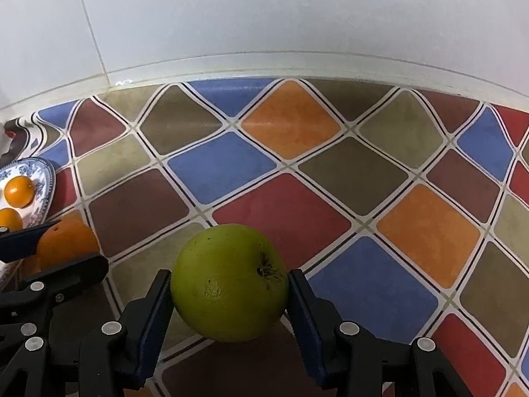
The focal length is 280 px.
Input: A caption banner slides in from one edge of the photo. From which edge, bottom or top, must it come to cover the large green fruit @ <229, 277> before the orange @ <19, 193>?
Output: Bottom
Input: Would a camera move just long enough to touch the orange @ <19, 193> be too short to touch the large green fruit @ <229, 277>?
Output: No
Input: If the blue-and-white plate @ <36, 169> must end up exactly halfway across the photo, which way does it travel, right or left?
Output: Right
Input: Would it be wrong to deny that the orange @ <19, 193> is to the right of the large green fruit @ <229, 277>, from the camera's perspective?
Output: No
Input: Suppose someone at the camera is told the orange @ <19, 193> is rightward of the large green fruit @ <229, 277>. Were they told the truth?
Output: No
